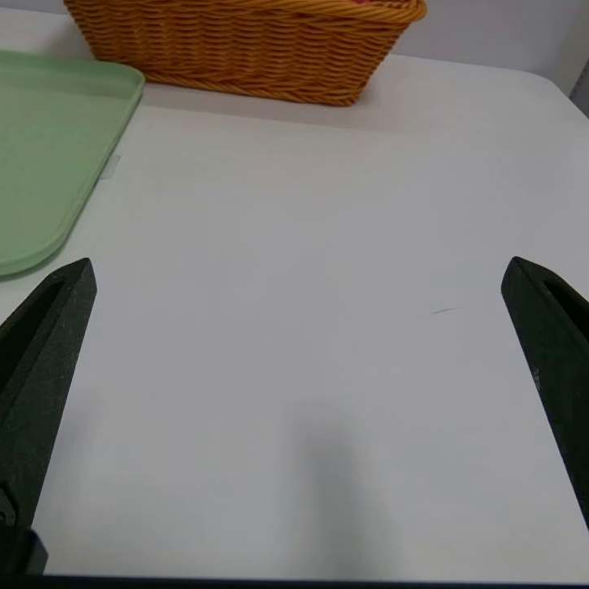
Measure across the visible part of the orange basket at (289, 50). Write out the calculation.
True span ≈ 23.5 cm
Edges: (93, 52), (387, 52)
Span in the image = 387 - 93 = 294 px
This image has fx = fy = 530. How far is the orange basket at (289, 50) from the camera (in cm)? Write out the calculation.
Depth = focal length · true span / span in the image = 530 · 23.5 / 294 = 42.4 cm
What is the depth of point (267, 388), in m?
0.23
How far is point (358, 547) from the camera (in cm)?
18.1
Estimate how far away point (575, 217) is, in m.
0.36
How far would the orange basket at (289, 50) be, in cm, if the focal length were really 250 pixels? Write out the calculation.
Depth = focal length · true span / span in the image = 250 · 23.5 / 294 = 20.0 cm
